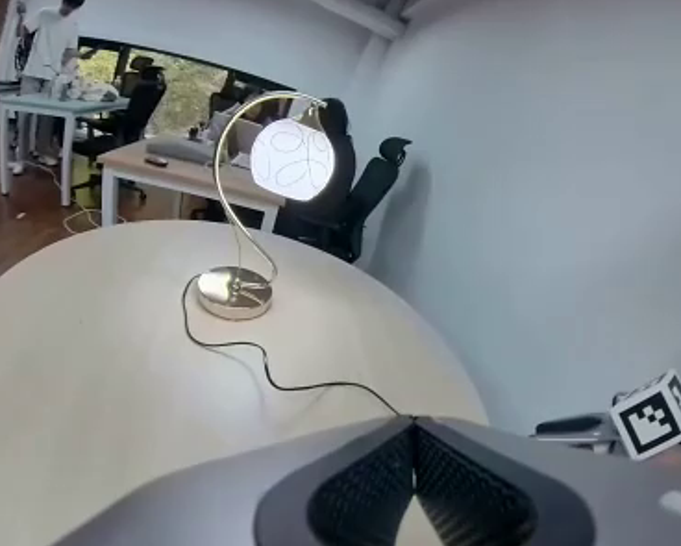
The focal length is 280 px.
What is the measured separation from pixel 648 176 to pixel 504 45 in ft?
3.573

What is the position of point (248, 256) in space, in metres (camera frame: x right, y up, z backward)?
(-0.238, 0.043, -0.732)

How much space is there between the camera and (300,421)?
1.261 ft

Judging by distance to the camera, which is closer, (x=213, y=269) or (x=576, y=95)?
(x=213, y=269)

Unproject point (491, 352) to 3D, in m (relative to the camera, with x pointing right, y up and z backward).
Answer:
(0.525, -0.285, -0.867)

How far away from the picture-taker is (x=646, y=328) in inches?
16.23

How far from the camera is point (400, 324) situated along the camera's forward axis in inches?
27.02

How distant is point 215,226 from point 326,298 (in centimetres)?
40.2

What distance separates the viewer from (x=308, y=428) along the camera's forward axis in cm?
37.6

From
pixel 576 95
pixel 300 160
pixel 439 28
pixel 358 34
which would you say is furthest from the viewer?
pixel 358 34

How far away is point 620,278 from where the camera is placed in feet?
1.631

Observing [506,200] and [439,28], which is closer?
[506,200]

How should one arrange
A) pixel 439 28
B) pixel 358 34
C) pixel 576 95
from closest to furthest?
pixel 576 95 < pixel 439 28 < pixel 358 34

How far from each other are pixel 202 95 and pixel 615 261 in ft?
14.534

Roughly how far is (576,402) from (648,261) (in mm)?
428

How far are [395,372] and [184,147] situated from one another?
4.300 ft

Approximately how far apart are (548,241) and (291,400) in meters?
0.857

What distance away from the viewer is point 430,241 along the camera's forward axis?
134.5cm

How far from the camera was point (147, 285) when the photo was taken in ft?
1.673

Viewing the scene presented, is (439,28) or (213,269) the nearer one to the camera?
(213,269)

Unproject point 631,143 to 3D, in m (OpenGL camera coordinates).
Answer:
(0.797, 0.391, -0.486)

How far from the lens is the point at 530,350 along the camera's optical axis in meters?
0.723

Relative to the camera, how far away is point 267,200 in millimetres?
1154
